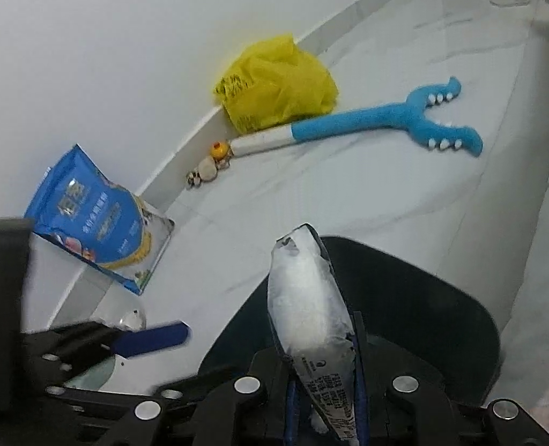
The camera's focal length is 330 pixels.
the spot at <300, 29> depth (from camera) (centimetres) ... 99.4
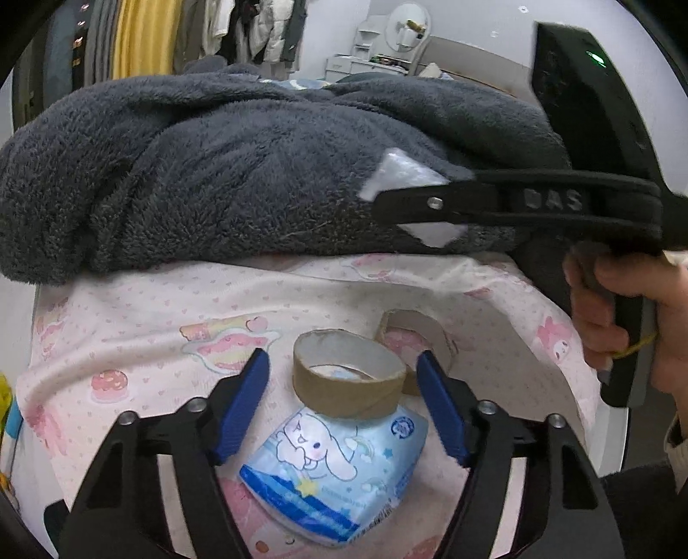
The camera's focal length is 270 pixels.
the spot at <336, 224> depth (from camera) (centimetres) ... 18.3
